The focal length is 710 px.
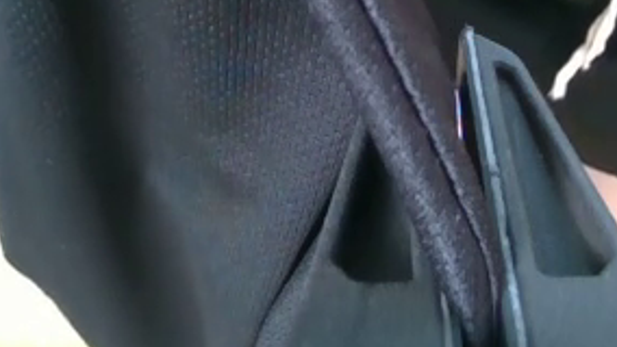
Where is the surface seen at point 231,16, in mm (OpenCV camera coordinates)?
(-13, -27, 120)

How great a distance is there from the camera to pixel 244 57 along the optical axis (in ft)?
0.411

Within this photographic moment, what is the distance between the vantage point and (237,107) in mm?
134

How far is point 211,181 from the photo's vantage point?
152mm

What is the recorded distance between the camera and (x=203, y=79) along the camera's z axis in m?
0.135

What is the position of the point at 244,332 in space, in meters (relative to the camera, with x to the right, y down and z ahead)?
(-0.013, 0.034, 0.160)

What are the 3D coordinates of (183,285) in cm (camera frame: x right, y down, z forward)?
(-3.0, 2.6, 18.1)

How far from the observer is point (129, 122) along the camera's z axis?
156 mm

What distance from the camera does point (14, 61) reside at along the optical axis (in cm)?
14.9

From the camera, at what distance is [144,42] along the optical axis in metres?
0.137

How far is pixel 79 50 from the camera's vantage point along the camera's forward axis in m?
0.146

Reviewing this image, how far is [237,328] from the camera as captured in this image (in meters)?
0.162
